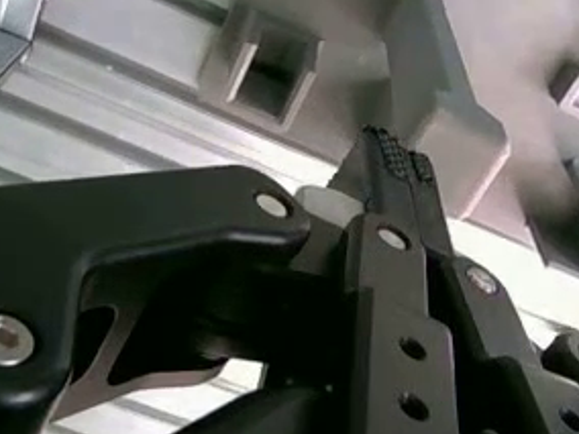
* **the spot at (229, 43) camera distance (millimeters):** 356
* **range to the spot at (247, 324) (millimeters):** 112
* **the spot at (494, 369) observed depth (millimeters):** 102
* **the spot at (372, 176) compared to the spot at (435, 161), nearer:** spot at (372, 176)
* **the spot at (577, 153) z distance from camera (millimeters):** 373
* **depth of the spot at (337, 184) (millimeters):** 162
